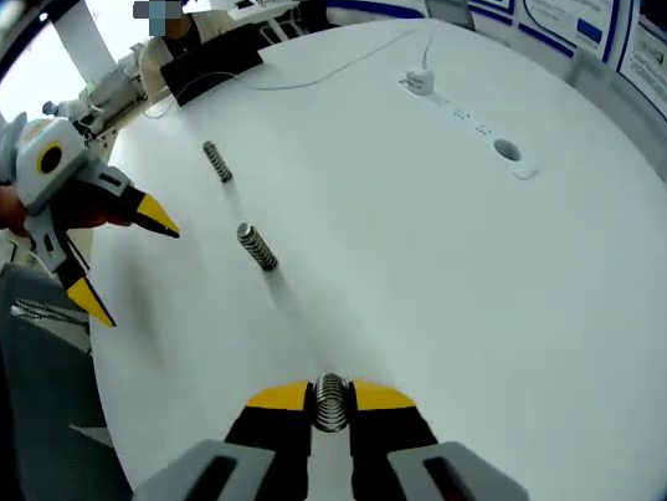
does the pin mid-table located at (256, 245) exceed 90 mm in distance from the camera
Yes.
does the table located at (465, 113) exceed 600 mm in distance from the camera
No.
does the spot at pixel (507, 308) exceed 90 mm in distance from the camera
Yes.
